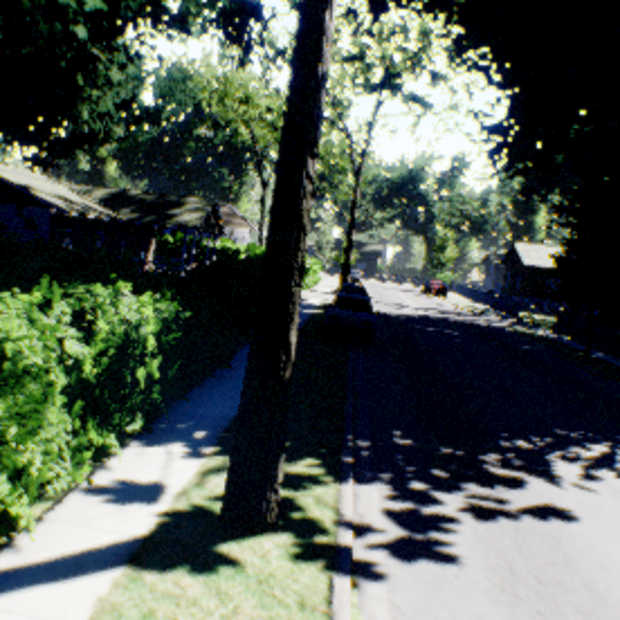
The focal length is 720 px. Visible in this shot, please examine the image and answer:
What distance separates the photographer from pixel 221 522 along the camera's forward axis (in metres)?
7.93

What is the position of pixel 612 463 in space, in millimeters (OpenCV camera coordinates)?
(5506, 2854, 13928)

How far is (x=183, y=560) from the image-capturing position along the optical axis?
685 cm

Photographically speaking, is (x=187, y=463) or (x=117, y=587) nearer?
(x=117, y=587)

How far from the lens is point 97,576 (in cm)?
627

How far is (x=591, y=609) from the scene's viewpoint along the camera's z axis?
24.7 ft

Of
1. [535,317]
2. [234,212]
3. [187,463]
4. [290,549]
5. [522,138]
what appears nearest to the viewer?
[290,549]

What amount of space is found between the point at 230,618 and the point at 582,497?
24.0 feet

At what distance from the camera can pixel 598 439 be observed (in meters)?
16.0

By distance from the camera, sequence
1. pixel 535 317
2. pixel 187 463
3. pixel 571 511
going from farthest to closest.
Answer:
1. pixel 535 317
2. pixel 571 511
3. pixel 187 463

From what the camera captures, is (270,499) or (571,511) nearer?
(270,499)

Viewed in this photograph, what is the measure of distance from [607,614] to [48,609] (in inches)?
214

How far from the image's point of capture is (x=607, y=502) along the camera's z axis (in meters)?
11.4

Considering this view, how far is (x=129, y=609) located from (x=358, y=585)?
2441 millimetres

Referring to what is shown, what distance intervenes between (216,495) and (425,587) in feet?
8.89

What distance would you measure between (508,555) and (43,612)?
5380 millimetres

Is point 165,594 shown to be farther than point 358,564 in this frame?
No

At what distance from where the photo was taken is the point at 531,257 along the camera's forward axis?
73912 millimetres

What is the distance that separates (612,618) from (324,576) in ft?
9.46

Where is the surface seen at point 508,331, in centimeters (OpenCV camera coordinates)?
(1106, 122, 4220)

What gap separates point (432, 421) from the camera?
15.4 meters

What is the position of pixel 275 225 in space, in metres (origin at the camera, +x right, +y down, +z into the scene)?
(-0.40, -0.88, 7.54)

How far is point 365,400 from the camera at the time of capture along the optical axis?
16.6 meters
